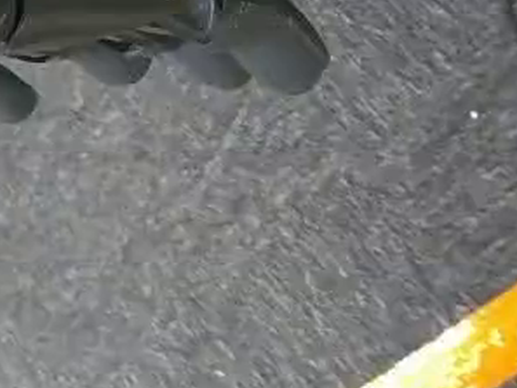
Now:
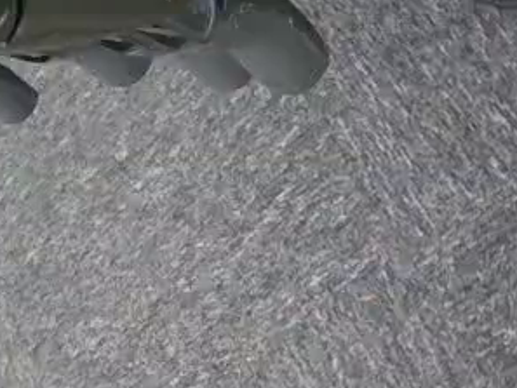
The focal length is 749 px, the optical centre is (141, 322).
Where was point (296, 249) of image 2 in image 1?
[258, 171]
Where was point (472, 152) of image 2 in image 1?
[416, 48]
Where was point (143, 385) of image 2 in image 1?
[124, 328]
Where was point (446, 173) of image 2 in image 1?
[393, 73]
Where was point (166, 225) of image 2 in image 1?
[129, 167]
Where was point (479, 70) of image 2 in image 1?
out of view
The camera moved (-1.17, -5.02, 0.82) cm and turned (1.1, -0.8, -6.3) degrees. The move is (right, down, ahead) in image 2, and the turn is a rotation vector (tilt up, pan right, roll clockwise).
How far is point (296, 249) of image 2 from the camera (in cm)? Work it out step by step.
In image 1: (258, 171)
Lens distortion: small
Without the rotation = (258, 171) rotated by (-1.1, 0.8, 6.3) degrees = (283, 200)
Disparity in y = 200 - 249 = -49 px
Pixels from centre = 200 - 322 = -122 px
Depth = (focal length * move down - pixels from centre * move ahead) / disparity = (749 * (-5.02) - (-122) * 0.82) / (-49) = (-3759.98 - (-100.04)) / (-49) = -3659.94 / (-49) = 74.7 cm
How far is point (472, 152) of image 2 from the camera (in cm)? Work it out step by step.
In image 1: (416, 48)
Lens distortion: small
Without the rotation = (416, 48) rotated by (-1.1, 0.8, 6.3) degrees = (454, 95)
Disparity in y = 95 - 152 = -57 px
Pixels from centre = 95 - 322 = -227 px
Depth = (focal length * move down - pixels from centre * move ahead) / disparity = (749 * (-5.02) - (-227) * 0.82) / (-57) = (-3759.98 - (-186.14)) / (-57) = -3573.84 / (-57) = 62.7 cm
